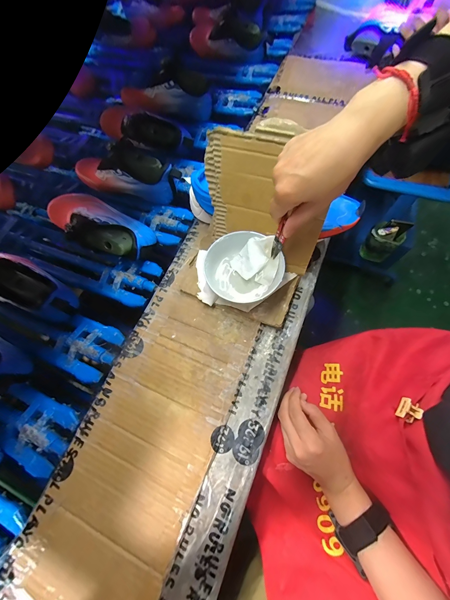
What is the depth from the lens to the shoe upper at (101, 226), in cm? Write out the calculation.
Edge pixels: (50, 201), (141, 251)
Actual span across the view ≈ 20.0 cm
Span in the image = sqrt((141 - 50)^2 + (251 - 201)^2) = 104 px
Focal length ≈ 240 px
Depth = focal length * actual span / span in the image = 240 * 20.0 / 104 = 46.2 cm
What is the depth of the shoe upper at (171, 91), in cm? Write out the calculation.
Edge pixels: (121, 90), (212, 110)
Actual span across the view ≈ 23.6 cm
Span in the image = sqrt((212 - 121)^2 + (110 - 90)^2) = 93 px
Depth = focal length * actual span / span in the image = 240 * 23.6 / 93 = 60.9 cm
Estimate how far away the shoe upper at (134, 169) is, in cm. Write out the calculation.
Edge pixels: (75, 167), (175, 190)
Actual span across the view ≈ 21.3 cm
Span in the image = sqrt((175 - 75)^2 + (190 - 167)^2) = 103 px
Depth = focal length * actual span / span in the image = 240 * 21.3 / 103 = 49.6 cm
